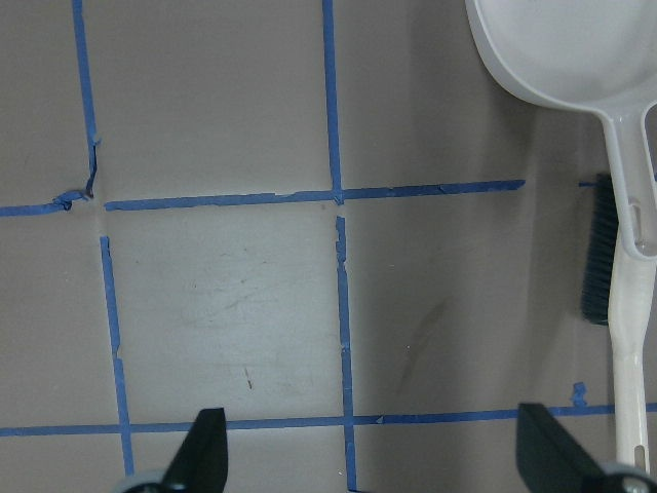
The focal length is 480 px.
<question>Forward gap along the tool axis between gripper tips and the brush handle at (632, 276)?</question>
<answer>267 mm.</answer>
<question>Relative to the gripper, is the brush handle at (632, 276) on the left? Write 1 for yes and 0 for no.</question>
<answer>0</answer>
